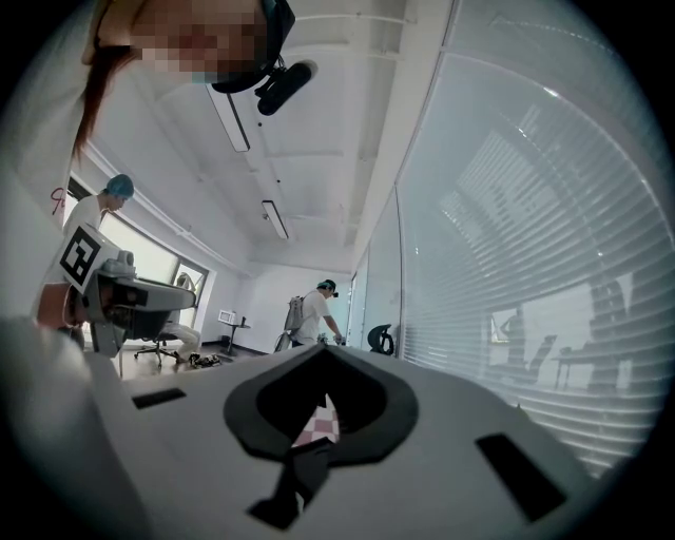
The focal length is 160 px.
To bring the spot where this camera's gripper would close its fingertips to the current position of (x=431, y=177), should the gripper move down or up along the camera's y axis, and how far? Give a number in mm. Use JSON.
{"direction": "up", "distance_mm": 552}

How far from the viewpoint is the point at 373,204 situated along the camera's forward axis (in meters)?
2.24

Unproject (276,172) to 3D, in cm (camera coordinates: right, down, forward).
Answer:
(-99.1, -178.6, 256.2)

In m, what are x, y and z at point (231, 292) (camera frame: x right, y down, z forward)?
(-2.803, 0.644, 4.033)

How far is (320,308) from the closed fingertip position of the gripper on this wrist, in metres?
1.82

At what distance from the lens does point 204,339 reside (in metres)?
3.01

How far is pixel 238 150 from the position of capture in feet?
5.02

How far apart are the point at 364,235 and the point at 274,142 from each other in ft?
7.22

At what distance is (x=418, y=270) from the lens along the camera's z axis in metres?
0.81

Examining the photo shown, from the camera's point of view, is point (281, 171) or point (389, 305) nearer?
point (389, 305)

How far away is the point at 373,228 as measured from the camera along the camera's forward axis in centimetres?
210.3

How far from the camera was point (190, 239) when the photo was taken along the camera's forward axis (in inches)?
86.56

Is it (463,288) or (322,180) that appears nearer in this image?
(463,288)

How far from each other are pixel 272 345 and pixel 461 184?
457.1 centimetres

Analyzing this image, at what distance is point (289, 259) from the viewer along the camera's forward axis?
461.5cm

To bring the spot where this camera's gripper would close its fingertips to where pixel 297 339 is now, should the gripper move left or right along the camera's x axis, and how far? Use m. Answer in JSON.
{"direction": "left", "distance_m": 0.380}

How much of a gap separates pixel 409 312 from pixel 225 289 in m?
4.41

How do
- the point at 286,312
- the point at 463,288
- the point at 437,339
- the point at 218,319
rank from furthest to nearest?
the point at 286,312 > the point at 218,319 > the point at 437,339 > the point at 463,288

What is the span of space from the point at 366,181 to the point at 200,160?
3.10 metres

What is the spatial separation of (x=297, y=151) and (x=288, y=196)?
3.612 ft

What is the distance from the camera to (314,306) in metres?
1.87

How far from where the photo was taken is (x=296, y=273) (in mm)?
4478

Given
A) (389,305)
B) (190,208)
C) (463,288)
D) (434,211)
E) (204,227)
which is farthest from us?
(204,227)

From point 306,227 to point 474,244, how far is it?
406.1cm

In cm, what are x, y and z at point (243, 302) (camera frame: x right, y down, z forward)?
(-252.5, 93.0, 418.4)

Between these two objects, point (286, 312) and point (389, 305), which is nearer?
point (389, 305)

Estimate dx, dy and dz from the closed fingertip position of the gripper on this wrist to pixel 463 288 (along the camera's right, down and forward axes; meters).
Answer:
(0.475, 0.013, 0.358)
